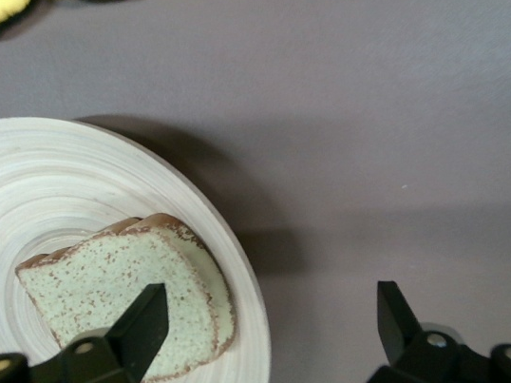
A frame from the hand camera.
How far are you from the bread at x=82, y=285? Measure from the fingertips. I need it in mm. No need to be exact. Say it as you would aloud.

one hundred fifty-three millimetres

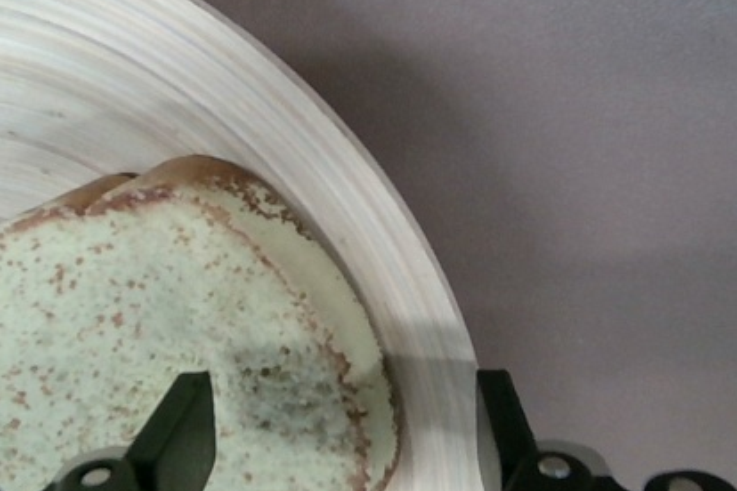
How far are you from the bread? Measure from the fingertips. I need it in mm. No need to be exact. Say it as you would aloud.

eighty millimetres

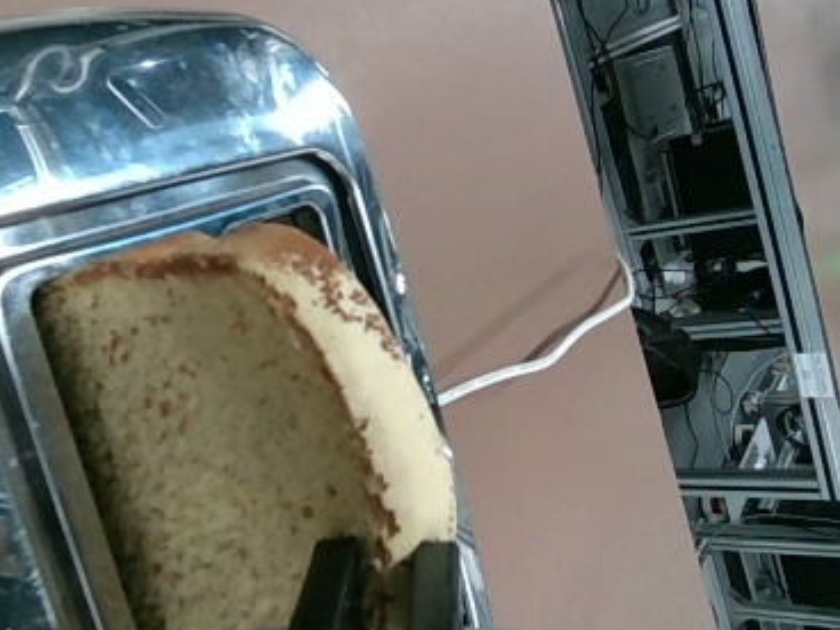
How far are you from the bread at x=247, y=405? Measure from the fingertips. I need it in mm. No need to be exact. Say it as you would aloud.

forty-two millimetres

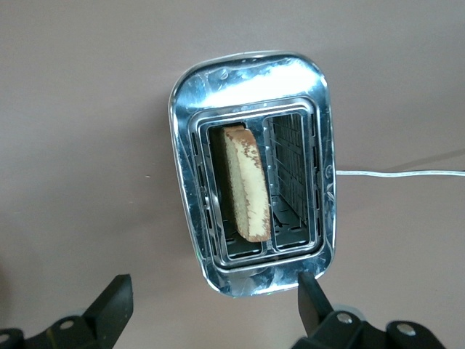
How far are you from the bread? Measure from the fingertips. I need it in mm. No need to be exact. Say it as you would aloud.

eighty-seven millimetres

